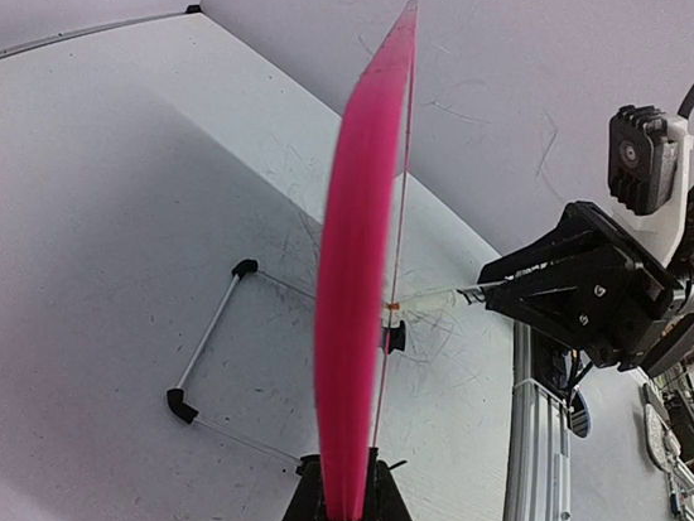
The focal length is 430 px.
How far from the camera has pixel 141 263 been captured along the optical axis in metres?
0.308

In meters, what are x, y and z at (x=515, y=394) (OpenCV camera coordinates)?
(0.213, 0.170, 0.499)

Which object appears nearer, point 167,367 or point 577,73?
point 167,367

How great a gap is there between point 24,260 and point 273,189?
270 millimetres

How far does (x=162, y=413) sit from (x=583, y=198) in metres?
0.688

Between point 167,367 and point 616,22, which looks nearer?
point 167,367

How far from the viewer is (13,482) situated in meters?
0.167

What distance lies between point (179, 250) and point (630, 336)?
331 mm

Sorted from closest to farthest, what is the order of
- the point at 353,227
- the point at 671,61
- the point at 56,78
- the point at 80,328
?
the point at 353,227, the point at 80,328, the point at 56,78, the point at 671,61

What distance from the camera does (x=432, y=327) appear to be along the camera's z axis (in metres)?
0.478

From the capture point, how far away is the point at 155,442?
0.237 m

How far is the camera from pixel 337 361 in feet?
0.146

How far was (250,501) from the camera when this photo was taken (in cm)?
24.9

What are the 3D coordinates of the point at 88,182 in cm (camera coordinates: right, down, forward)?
(-21.9, -6.6, 31.7)

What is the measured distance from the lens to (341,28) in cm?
62.3

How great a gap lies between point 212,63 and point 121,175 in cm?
28.8

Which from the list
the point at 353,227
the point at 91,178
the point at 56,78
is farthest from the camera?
the point at 56,78

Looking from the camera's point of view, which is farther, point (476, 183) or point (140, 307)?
point (476, 183)

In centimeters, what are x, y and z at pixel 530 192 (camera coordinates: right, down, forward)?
(31.0, -11.5, 67.6)

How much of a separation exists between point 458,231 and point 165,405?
0.530 m

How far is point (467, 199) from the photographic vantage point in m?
0.716

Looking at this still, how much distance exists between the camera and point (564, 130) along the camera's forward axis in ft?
1.977

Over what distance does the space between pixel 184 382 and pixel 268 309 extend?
104 mm
